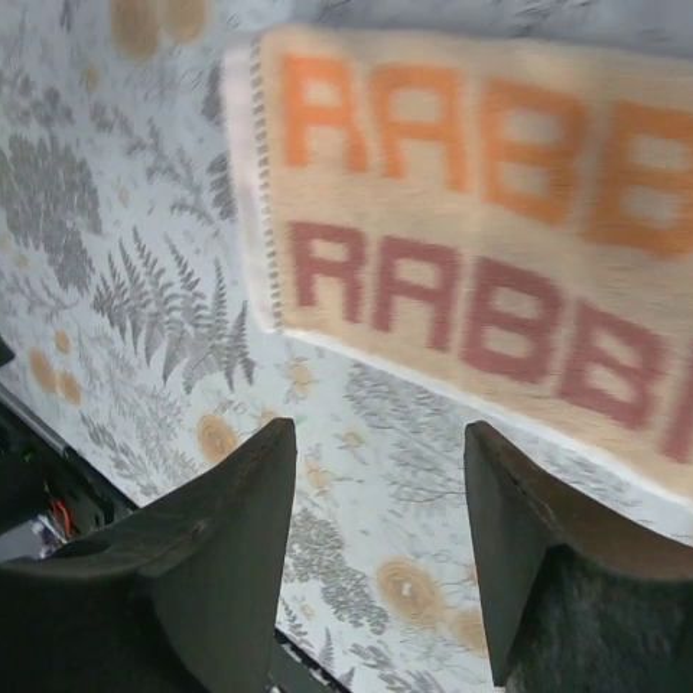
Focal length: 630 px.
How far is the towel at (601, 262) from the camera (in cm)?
20.3
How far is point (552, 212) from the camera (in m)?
0.199
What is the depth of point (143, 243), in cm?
36.8
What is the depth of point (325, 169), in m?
0.238
